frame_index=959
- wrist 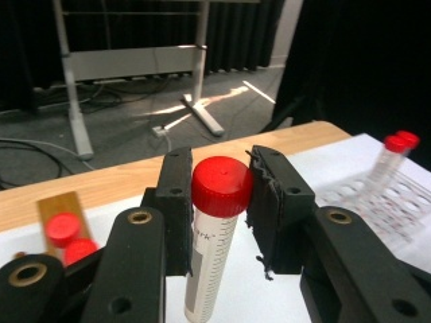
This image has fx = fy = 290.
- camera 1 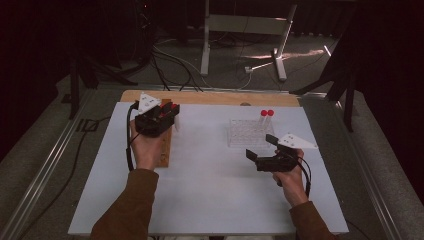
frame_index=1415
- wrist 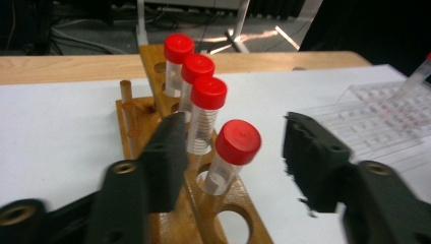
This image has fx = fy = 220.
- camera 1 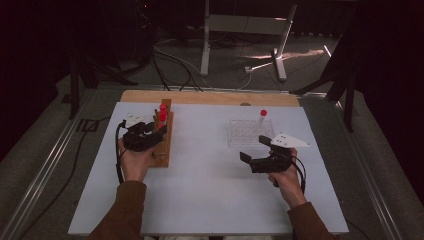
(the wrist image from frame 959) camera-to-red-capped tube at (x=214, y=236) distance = 0.3 feet
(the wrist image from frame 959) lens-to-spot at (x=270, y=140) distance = 1.9 feet
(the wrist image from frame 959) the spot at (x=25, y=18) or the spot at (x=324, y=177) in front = the spot at (x=324, y=177)
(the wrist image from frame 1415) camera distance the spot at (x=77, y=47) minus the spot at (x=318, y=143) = 4.3 feet
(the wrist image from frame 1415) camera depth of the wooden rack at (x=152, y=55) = 0.7 feet
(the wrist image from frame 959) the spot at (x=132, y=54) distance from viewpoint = 5.1 feet
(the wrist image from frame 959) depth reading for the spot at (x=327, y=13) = 4.3 feet
